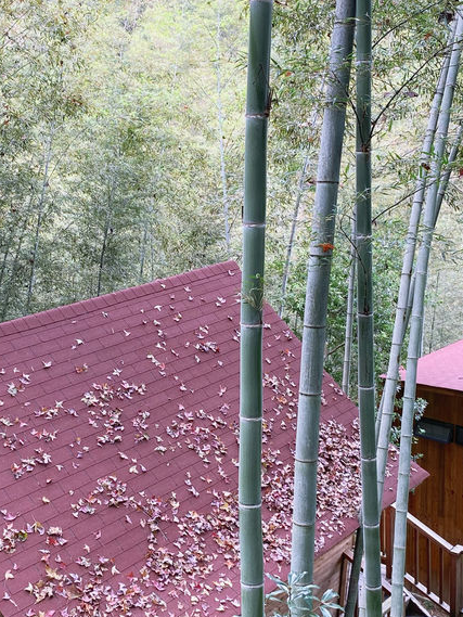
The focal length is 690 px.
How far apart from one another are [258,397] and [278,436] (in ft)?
12.4

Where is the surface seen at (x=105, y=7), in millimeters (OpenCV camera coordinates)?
(-1736, -4139, 9672)

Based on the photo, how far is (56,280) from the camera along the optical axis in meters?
9.86

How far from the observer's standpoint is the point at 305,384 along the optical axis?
2.59 m

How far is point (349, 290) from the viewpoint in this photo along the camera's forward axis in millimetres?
6991

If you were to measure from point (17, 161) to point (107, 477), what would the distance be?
244 inches

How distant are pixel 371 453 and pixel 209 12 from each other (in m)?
9.31

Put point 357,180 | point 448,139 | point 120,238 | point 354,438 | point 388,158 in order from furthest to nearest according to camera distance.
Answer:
point 120,238 → point 354,438 → point 448,139 → point 388,158 → point 357,180

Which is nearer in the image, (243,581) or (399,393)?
(243,581)

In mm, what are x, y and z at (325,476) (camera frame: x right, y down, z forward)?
(744, 1330, 5463)

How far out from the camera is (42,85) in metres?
7.96

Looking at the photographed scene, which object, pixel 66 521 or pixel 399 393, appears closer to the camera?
pixel 66 521

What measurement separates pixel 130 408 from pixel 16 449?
0.99m

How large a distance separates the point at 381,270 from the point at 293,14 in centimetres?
532

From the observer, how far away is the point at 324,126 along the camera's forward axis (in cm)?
255

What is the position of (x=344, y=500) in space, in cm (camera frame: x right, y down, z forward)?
(87, 148, 533)

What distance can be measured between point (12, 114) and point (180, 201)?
328cm

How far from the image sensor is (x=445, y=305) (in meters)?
15.0

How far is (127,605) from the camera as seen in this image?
3795 mm

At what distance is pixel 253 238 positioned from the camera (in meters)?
1.83

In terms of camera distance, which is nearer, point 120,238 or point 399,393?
point 399,393

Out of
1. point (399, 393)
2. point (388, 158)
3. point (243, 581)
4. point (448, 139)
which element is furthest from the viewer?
point (399, 393)

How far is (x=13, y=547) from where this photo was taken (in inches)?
147
